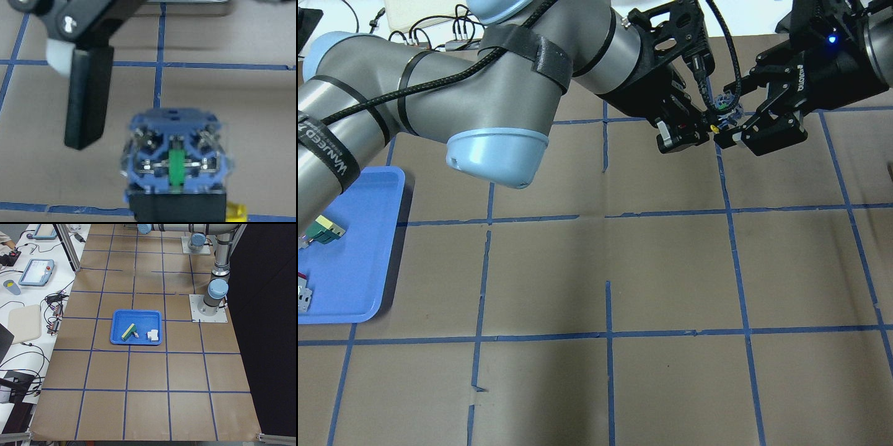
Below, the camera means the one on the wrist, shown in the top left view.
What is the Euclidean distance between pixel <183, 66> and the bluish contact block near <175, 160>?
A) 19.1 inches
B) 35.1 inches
A) 19.1 inches
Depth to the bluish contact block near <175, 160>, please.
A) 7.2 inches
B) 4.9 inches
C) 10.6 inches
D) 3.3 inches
B) 4.9 inches
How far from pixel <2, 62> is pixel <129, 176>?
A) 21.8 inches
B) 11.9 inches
A) 21.8 inches
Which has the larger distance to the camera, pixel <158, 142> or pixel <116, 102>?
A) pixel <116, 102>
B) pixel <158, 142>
A) pixel <116, 102>
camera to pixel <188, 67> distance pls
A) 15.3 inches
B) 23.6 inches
B) 23.6 inches
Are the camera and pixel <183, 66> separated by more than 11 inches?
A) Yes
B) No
A) Yes
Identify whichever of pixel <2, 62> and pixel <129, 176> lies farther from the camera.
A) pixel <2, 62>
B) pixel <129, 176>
A) pixel <2, 62>
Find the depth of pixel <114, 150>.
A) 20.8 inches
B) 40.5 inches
A) 20.8 inches
